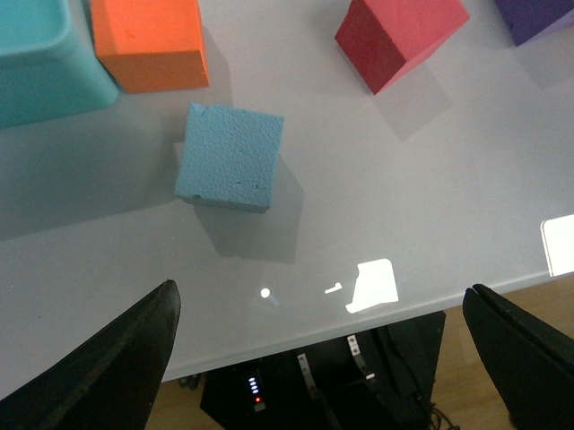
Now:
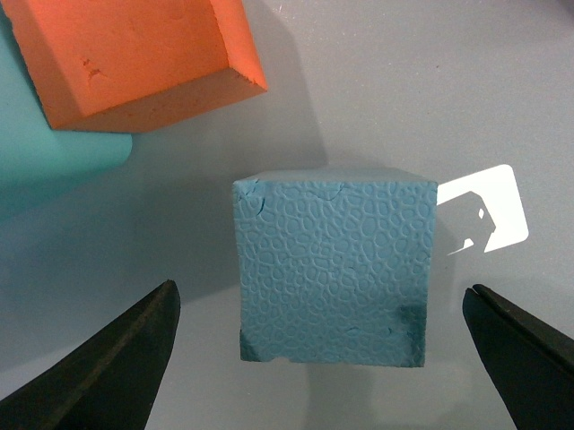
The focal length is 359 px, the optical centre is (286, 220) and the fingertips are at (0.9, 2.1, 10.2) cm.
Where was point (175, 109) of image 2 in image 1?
[157, 75]
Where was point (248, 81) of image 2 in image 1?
[203, 69]
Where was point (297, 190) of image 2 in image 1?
[220, 109]
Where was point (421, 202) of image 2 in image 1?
[276, 125]
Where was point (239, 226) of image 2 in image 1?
[188, 121]
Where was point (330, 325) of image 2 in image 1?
[226, 179]
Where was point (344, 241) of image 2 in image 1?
[239, 137]
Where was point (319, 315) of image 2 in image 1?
[221, 173]
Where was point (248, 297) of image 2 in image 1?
[186, 158]
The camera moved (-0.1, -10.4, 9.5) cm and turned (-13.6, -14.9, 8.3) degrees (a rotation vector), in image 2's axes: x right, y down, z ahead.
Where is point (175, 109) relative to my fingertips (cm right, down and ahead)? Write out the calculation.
Match in image 1: (157, 75)
Lens distortion: small
Without the rotation = (157, 75) rotated by (13.6, 14.9, -8.3) degrees = (219, -6)
Disparity in y = -6 − 109 = -115 px
Pixels from centre = -6 − 220 = -226 px
Depth = (focal length × move down − pixels from centre × move ahead) ÷ disparity = (359 × (-10.4) − (-226) × 9.5) ÷ (-115) = (-3733.6 − (-2147)) ÷ (-115) = -1586.6 ÷ (-115) = 13.8 cm
Right of the camera = (x − centre x) × depth ÷ focal length = (175 − 286) × 13.8 ÷ 359 = -4.3 cm
Down from the camera = (y − centre y) × depth ÷ focal length = (109 − 220) × 13.8 ÷ 359 = -4.3 cm
From the fingertips = (right, down, depth) − fingertips = (-4.3, -4.3, 13.8) − (0.9, 2.1, 10.2) = (-5.2, -6.4, 3.6) cm
Between the fingers? no
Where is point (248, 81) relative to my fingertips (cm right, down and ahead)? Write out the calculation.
Match in image 1: (203, 69)
Lens distortion: small
Without the rotation = (203, 69) rotated by (13.6, 14.9, -8.3) degrees = (264, -28)
Disparity in y = -28 − 81 = -109 px
Pixels from centre = -28 − 220 = -248 px
Depth = (focal length × move down − pixels from centre × move ahead) ÷ disparity = (359 × (-10.4) − (-248) × 9.5) ÷ (-109) = (-3733.6 − (-2356)) ÷ (-109) = -1377.6 ÷ (-109) = 12.6 cm
Right of the camera = (x − centre x) × depth ÷ focal length = (248 − 286) × 12.6 ÷ 359 = -1.3 cm
Down from the camera = (y − centre y) × depth ÷ focal length = (81 − 220) × 12.6 ÷ 359 = -4.9 cm
From the fingertips = (right, down, depth) − fingertips = (-1.3, -4.9, 12.6) − (0.9, 2.1, 10.2) = (-2.2, -7.0, 2.4) cm
Between the fingers? no
